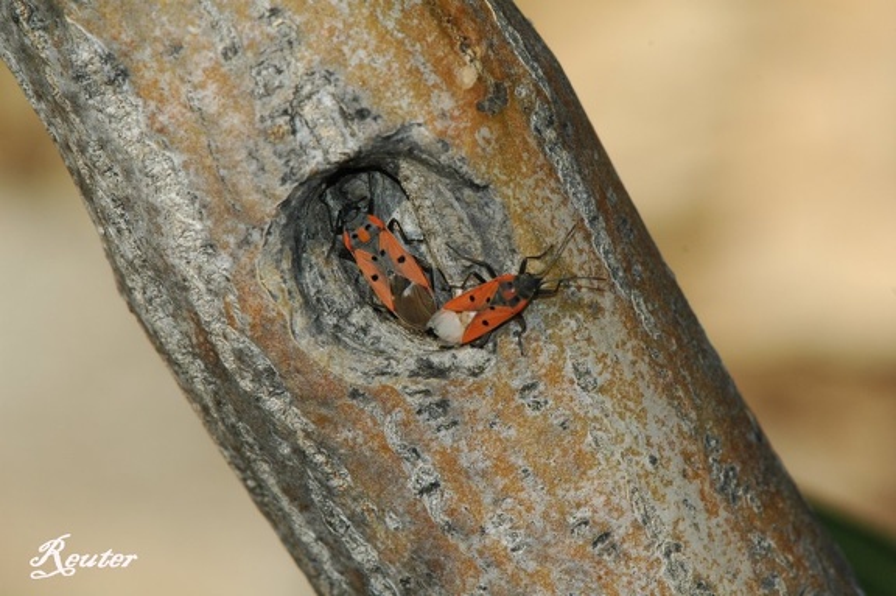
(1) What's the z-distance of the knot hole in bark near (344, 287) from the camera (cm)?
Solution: 11.7 cm.
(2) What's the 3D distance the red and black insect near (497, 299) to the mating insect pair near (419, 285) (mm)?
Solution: 8 mm.
